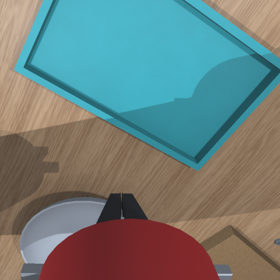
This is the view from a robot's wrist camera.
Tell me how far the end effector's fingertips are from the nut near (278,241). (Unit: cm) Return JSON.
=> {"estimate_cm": 37.6}
